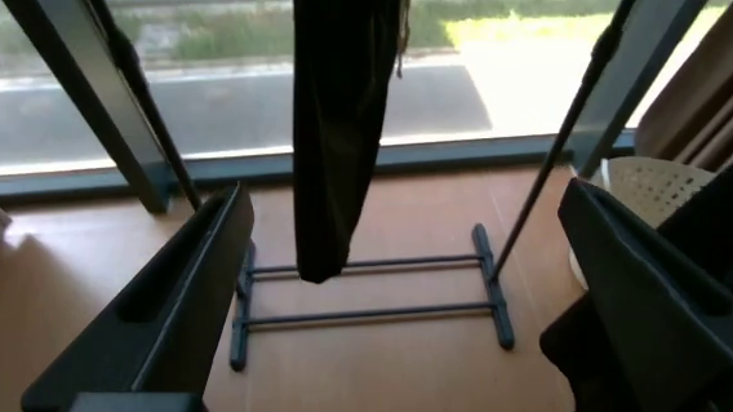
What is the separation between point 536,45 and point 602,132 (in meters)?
0.398

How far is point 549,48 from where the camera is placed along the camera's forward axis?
1347mm

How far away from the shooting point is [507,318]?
48.12 inches

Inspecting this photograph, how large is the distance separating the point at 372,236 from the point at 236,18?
741mm

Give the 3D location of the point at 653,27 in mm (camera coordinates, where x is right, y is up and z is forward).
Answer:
(823, 510, 1172)

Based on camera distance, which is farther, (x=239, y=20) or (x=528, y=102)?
(x=528, y=102)

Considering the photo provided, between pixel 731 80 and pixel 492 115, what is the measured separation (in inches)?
27.53

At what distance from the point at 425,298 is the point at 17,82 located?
1.272 meters

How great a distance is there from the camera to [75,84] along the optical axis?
3.205 feet

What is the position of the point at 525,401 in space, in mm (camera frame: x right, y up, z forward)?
(435, -532, 1118)

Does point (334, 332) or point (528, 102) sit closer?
point (334, 332)

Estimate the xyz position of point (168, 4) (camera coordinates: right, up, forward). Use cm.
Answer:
(-49.5, 50.5, 106.6)

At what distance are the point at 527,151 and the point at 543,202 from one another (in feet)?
0.755

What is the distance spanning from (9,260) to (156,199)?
1.578 feet

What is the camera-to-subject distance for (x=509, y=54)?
4.459 feet

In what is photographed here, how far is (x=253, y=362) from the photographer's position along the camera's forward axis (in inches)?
45.49

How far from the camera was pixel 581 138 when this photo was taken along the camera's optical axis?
1568 mm

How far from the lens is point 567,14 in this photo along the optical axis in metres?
1.244

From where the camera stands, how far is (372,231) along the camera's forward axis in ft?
4.530

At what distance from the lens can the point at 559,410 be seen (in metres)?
1.105
